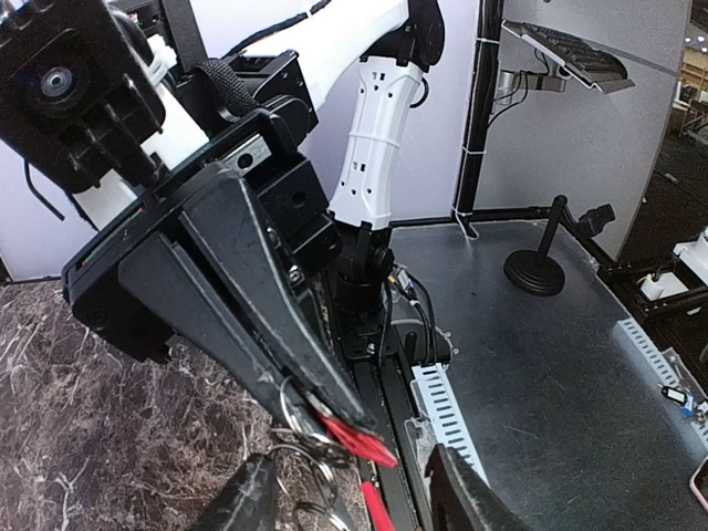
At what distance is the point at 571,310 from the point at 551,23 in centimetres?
64.0

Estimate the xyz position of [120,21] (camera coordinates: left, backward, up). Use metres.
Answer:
(0.053, -0.065, 0.058)

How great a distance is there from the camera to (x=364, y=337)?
483 millimetres

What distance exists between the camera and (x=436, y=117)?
606 mm

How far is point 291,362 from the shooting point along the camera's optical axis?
87mm

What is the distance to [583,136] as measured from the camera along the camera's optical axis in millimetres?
840

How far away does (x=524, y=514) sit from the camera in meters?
0.295

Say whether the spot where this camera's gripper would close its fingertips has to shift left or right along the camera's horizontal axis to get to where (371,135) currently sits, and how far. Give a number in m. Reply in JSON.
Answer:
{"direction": "right", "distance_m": 0.025}

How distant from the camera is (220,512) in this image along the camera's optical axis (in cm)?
6.3

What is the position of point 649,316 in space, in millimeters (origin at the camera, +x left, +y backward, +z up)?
(-504, -484, -82)

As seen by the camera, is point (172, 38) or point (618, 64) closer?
point (172, 38)

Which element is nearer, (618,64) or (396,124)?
(396,124)

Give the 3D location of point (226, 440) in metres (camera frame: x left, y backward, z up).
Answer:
(0.130, -0.371, -0.189)

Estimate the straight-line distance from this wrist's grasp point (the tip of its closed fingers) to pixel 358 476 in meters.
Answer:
0.294

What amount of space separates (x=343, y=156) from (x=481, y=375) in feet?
1.345

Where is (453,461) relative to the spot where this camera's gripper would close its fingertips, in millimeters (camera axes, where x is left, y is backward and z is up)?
(-23, 12, 7)

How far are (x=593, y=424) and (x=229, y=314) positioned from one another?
1.536ft

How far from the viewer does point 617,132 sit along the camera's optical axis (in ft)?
2.800

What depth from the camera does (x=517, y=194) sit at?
0.847 m

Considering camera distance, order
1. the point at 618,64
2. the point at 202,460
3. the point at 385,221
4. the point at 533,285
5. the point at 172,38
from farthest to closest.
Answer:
the point at 618,64 → the point at 533,285 → the point at 385,221 → the point at 202,460 → the point at 172,38

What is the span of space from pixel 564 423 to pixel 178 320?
0.451 meters

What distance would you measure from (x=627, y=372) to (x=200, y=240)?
0.571m

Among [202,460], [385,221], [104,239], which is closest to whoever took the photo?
[104,239]

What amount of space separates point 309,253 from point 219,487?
1.015 feet

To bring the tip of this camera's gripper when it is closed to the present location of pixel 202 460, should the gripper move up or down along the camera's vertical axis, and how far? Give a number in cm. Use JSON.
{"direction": "down", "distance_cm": 15.2}

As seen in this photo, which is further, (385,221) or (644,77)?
(644,77)

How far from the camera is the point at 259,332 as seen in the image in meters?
0.091
